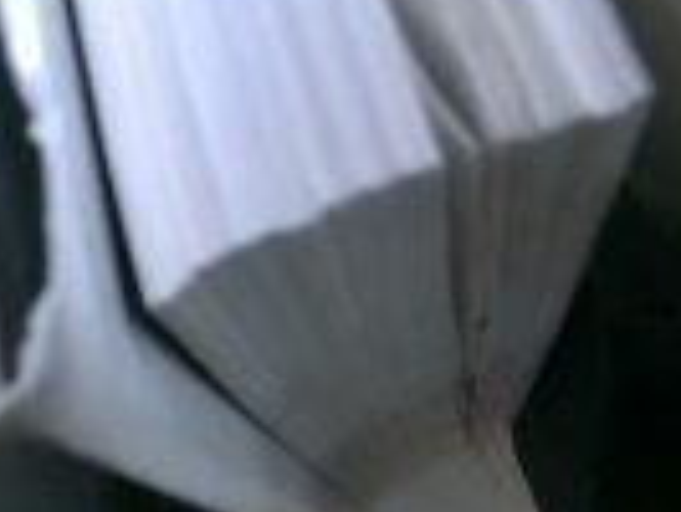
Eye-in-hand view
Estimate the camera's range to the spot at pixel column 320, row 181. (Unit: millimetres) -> 56mm
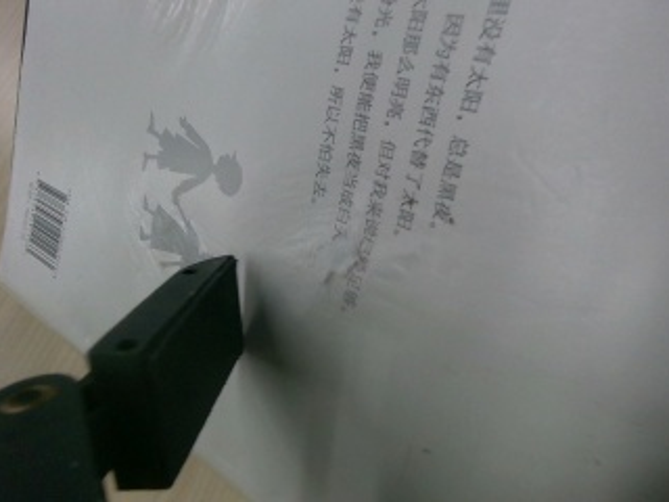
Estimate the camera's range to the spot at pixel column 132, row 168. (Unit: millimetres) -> 120mm
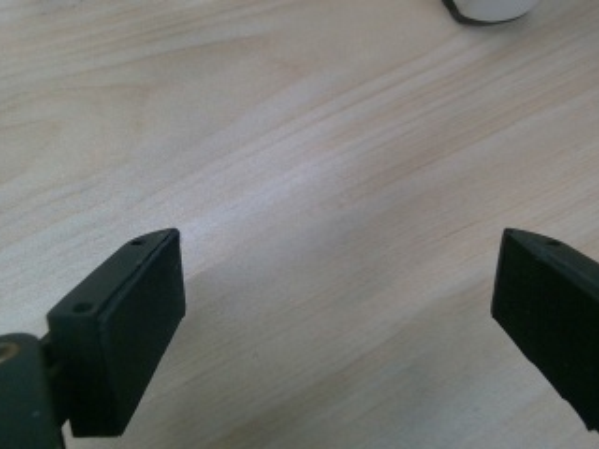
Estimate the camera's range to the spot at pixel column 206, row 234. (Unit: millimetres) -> 124mm
